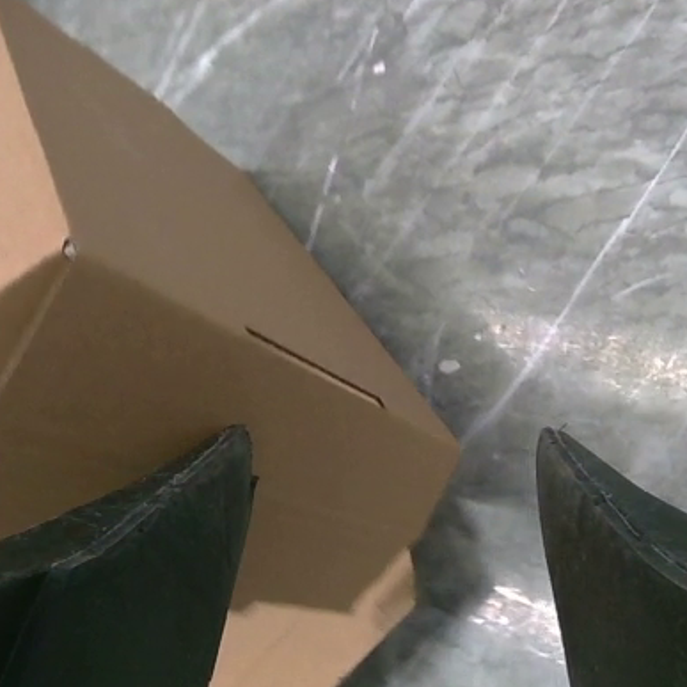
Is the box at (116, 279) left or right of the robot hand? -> left
